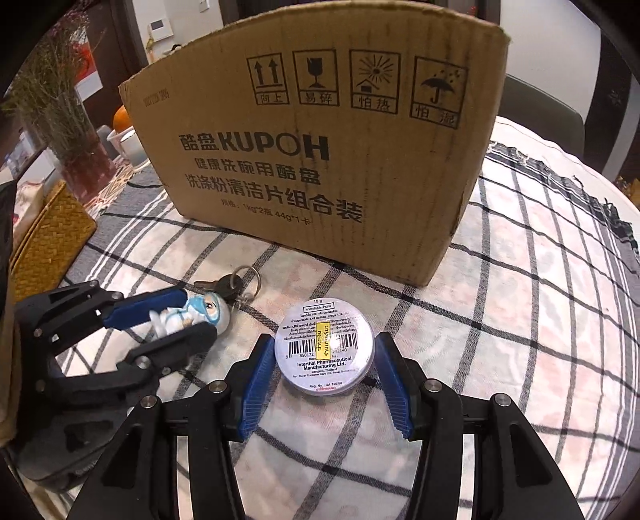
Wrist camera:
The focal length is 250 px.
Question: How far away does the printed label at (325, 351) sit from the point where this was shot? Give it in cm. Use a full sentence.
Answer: From the viewpoint of this photo, the printed label at (325, 351) is 11.1 cm away.

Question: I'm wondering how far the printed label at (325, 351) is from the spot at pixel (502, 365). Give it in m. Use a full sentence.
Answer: The vector from the spot at pixel (502, 365) to the printed label at (325, 351) has a length of 0.116 m.

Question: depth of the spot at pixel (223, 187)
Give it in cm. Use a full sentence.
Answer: Measured from the camera, the spot at pixel (223, 187) is 14.6 cm away.

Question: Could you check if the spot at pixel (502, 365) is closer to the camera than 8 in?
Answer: yes

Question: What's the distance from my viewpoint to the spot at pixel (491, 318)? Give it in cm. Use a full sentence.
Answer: The spot at pixel (491, 318) has a depth from the camera of 13.8 cm.

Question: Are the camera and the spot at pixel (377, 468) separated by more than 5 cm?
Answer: yes

